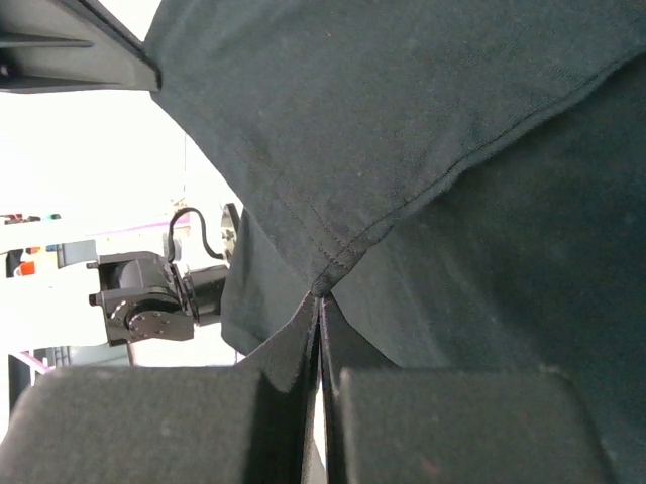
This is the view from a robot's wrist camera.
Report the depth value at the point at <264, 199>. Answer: 6.3 in.
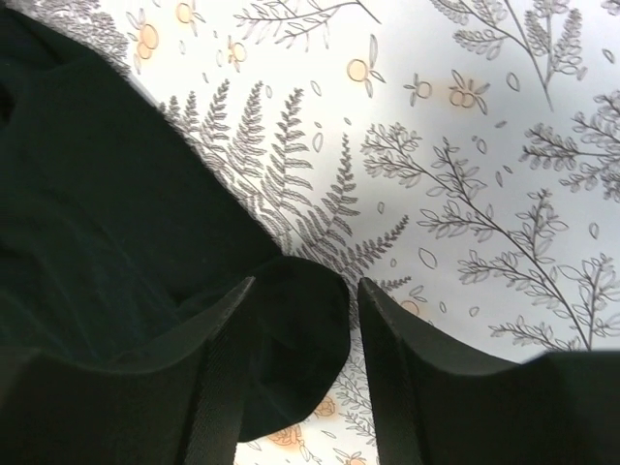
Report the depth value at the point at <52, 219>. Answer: 9.5 in.
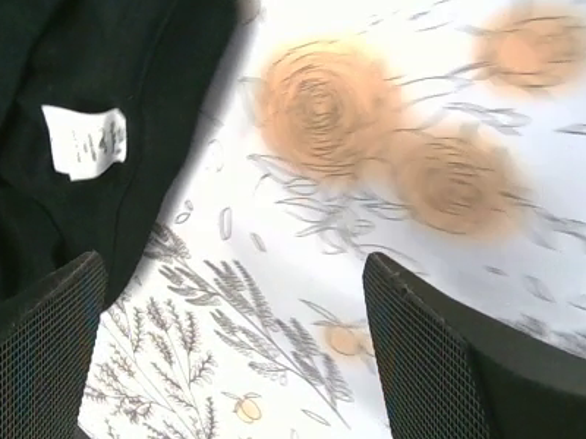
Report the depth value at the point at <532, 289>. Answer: 6.2 in.
